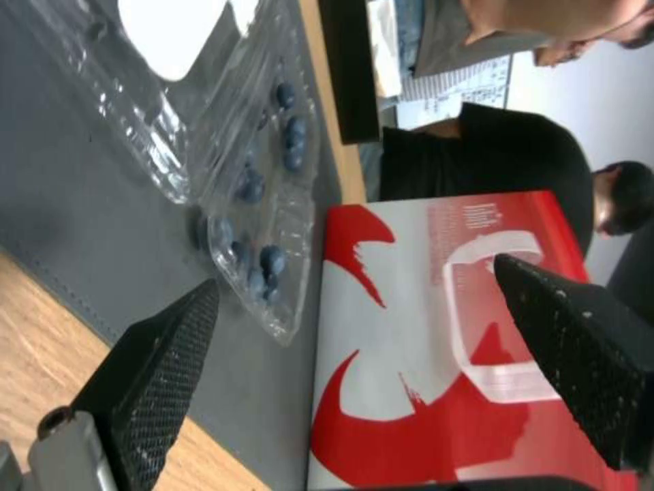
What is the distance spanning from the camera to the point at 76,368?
12.5cm

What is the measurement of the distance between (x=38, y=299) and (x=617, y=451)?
168 millimetres

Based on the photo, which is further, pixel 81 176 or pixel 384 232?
pixel 384 232

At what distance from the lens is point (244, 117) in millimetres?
266

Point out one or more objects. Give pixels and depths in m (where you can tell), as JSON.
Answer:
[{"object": "lid", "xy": [156, 82]}, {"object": "takeout bag", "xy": [437, 340], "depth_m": 0.344}, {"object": "container", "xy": [266, 204], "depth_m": 0.292}]

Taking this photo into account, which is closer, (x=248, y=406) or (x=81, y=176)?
(x=81, y=176)

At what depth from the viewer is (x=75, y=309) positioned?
0.127 metres

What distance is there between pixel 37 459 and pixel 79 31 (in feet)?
0.426

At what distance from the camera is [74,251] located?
0.418 feet

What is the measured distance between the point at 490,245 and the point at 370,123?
31.4cm

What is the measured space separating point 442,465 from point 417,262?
0.163 m

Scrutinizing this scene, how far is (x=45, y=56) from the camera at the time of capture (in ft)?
0.400

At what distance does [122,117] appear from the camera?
15.3 cm

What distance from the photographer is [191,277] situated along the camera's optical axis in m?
0.193

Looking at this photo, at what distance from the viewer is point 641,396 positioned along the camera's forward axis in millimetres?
64

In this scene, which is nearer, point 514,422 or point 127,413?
point 127,413

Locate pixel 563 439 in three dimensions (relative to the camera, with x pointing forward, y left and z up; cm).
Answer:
(28.1, -20.5, -12.2)

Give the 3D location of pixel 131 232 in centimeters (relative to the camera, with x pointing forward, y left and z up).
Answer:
(15.4, 8.9, 0.6)
